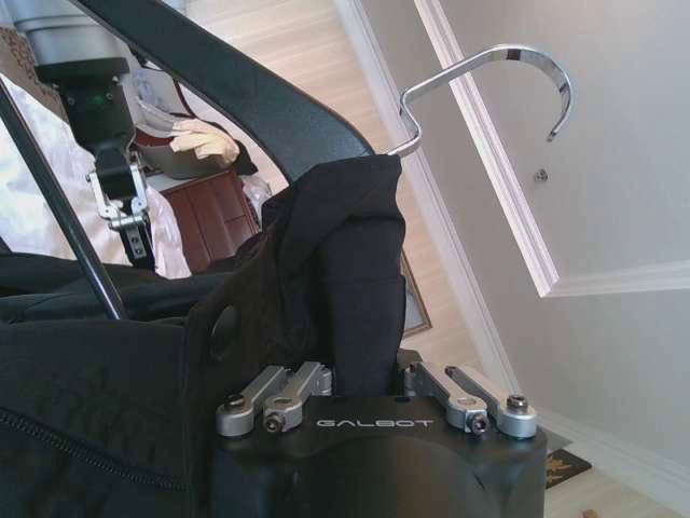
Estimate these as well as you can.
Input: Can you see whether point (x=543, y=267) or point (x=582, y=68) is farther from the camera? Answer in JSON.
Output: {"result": "point (x=543, y=267)"}
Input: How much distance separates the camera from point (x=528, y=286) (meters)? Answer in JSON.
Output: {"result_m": 2.94}
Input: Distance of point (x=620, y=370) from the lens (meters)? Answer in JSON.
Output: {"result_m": 2.33}
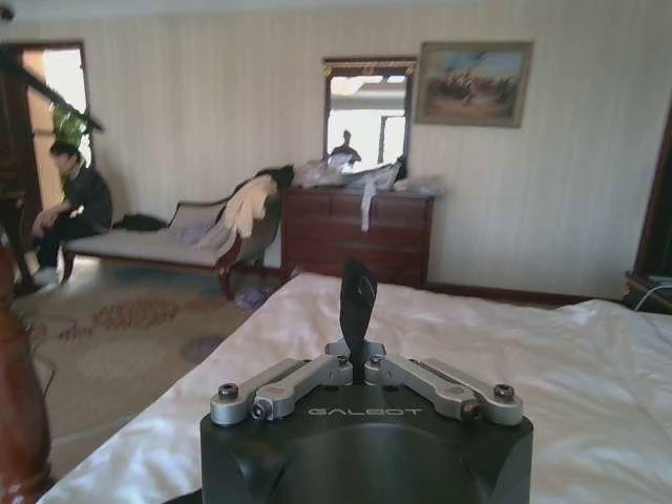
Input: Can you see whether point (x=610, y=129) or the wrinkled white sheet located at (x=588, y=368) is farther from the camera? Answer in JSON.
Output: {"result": "point (x=610, y=129)"}
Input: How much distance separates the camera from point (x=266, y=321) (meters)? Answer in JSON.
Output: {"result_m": 1.31}
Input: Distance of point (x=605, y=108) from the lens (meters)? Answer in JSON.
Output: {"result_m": 3.01}
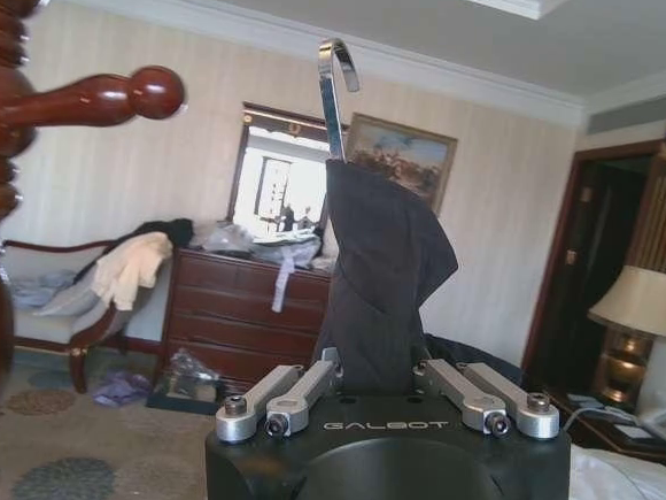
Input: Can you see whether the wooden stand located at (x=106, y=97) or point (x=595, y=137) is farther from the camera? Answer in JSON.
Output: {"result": "point (x=595, y=137)"}
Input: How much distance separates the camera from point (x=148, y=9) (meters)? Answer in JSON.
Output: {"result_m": 3.11}
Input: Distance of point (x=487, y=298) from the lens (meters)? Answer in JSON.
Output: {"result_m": 3.60}
